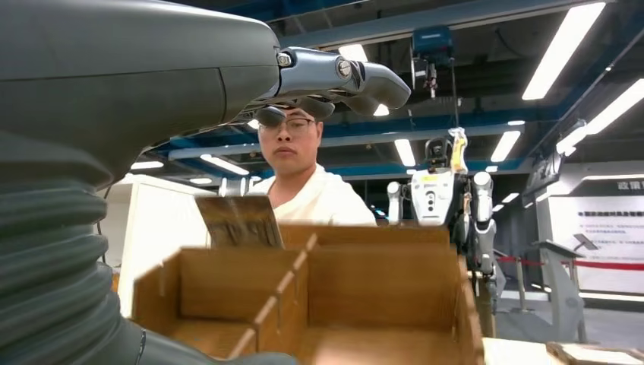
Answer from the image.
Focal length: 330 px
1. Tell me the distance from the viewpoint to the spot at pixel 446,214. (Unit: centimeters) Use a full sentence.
The range from the camera to the spot at pixel 446,214 is 183.2 centimeters.
